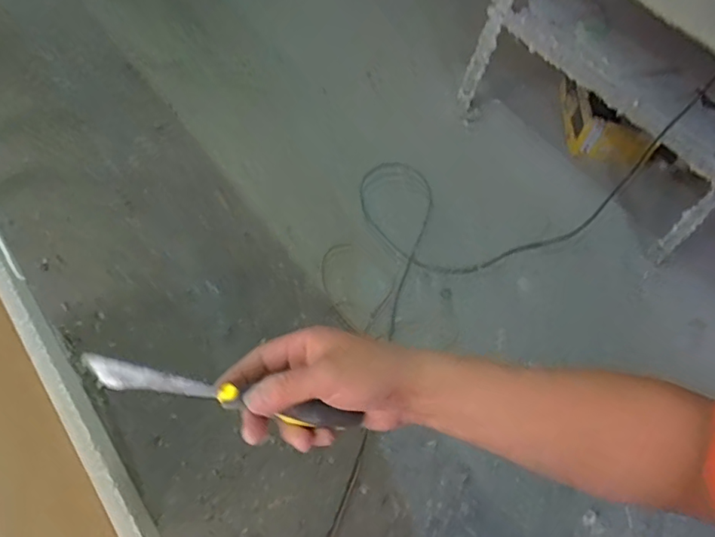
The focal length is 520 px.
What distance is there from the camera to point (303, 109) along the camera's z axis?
222.6cm

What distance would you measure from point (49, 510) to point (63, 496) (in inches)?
0.56

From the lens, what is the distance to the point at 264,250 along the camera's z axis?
5.589 feet

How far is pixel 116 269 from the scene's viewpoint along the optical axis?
1628 mm

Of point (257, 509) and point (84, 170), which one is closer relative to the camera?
point (257, 509)

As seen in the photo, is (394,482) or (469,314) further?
(469,314)

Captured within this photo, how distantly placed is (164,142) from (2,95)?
25.81 inches

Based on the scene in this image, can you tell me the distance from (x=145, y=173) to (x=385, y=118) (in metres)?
1.032

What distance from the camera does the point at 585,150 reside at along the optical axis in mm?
2183

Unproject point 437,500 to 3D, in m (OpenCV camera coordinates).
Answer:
(0.207, 0.602, 1.359)

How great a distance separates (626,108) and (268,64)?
4.592ft

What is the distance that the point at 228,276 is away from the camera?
163.8 centimetres

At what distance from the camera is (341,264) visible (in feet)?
5.569

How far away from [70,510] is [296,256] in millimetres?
1279

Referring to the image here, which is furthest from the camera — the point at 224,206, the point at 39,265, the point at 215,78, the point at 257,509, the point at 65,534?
the point at 215,78

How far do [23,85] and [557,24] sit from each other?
201.9 centimetres

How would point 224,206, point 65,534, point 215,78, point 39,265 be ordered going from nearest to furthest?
point 65,534 < point 39,265 < point 224,206 < point 215,78

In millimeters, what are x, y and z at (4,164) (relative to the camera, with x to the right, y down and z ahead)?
(-1163, -342, 1727)

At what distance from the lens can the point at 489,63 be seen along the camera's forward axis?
214.9cm

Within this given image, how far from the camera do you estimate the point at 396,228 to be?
1920 millimetres

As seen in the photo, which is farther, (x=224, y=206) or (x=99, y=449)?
(x=224, y=206)

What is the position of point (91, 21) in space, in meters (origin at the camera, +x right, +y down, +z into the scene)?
(-1.125, -1.045, 2.215)

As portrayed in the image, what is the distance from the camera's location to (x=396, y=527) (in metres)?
1.333
